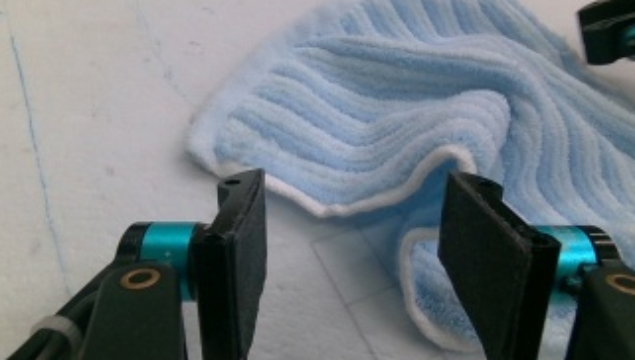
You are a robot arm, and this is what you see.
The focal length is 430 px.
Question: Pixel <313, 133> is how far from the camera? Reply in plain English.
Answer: Relative to the camera, pixel <313, 133> sits at a depth of 16.3cm.

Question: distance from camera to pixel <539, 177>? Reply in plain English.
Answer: Looking through the camera, pixel <539, 177> is about 18.0cm away.

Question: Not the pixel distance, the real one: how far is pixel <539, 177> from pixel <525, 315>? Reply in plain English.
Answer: The Euclidean distance from pixel <539, 177> to pixel <525, 315> measures 12.6cm.

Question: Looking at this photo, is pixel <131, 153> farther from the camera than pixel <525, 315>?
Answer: Yes.

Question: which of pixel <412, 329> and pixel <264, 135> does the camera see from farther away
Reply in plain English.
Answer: Of pixel <412, 329> and pixel <264, 135>, the more remote from the camera is pixel <264, 135>.

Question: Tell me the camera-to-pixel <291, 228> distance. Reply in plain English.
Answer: In this image, the depth of pixel <291, 228> is roughly 14.5cm.

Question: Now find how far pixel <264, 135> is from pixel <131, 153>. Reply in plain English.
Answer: In the real scene, pixel <131, 153> and pixel <264, 135> are separated by 4.7cm, point to point.

